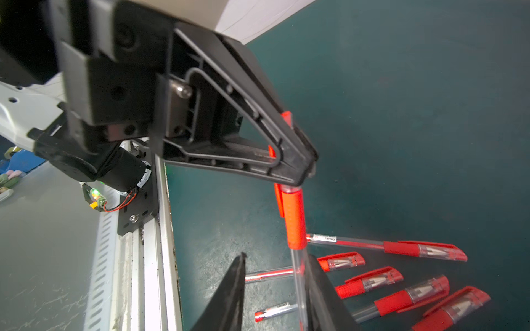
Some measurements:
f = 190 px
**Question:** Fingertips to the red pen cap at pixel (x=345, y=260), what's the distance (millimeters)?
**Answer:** 138 millimetres.

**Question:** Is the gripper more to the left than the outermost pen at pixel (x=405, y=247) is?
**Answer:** Yes.

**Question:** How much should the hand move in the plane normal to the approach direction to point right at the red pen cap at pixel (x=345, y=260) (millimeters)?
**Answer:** Right by 78 millimetres / down by 89 millimetres.

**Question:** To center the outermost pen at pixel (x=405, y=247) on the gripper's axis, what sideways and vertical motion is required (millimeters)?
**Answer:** Right by 136 millimetres / down by 70 millimetres.

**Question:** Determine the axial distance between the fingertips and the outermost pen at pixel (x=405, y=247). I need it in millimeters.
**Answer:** 71 millimetres.

